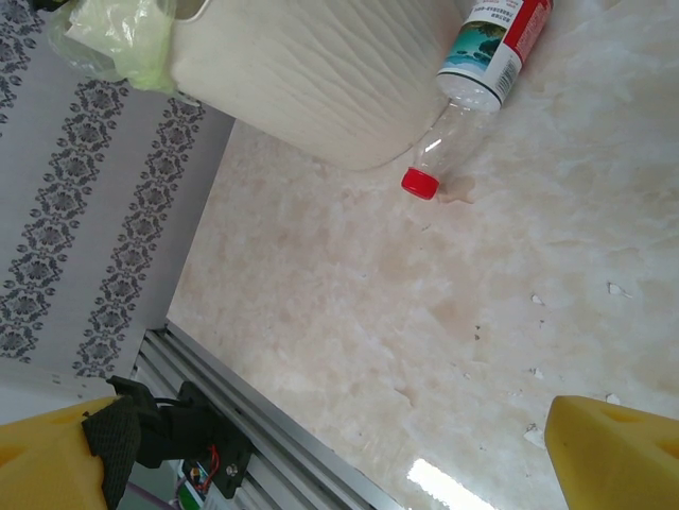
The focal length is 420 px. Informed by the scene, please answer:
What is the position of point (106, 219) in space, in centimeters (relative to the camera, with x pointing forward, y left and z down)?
(72.5, 40.8, -7.0)

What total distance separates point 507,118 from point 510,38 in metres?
0.065

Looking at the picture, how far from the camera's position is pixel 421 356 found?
37.0 centimetres

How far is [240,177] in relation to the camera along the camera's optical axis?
2.298 feet

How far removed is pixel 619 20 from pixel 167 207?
722 millimetres

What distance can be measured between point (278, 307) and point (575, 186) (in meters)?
0.356

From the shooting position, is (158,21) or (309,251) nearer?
(158,21)

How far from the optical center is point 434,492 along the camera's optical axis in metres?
0.330

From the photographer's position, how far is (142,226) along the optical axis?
30.16 inches

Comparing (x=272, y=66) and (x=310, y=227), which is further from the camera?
(x=310, y=227)

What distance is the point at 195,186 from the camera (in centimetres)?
81.7

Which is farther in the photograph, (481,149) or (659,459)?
(481,149)

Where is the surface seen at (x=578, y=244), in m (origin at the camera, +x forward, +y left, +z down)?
(0.303, -0.175, -0.011)

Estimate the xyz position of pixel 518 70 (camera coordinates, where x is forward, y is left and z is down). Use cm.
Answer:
(35.5, -15.3, -16.2)

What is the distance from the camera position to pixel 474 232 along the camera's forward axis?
36.6 cm

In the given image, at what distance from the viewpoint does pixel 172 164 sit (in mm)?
780

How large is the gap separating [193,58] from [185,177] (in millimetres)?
521

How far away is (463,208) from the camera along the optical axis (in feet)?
1.250

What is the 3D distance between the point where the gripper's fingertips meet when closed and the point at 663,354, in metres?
0.255

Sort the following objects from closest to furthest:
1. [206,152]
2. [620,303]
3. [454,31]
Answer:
[620,303], [454,31], [206,152]

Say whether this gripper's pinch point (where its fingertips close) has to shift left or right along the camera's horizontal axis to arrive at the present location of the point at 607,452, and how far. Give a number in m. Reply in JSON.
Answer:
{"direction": "right", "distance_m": 0.047}

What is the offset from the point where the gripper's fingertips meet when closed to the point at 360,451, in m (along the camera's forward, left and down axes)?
(0.296, -0.019, 0.144)

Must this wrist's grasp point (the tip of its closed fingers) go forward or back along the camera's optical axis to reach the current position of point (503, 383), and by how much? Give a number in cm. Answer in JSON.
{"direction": "forward", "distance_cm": 22.2}

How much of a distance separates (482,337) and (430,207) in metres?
0.136

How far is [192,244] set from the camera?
761 millimetres

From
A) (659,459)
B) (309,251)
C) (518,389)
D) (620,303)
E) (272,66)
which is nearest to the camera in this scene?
(659,459)

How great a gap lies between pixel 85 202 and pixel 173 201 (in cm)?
14.8
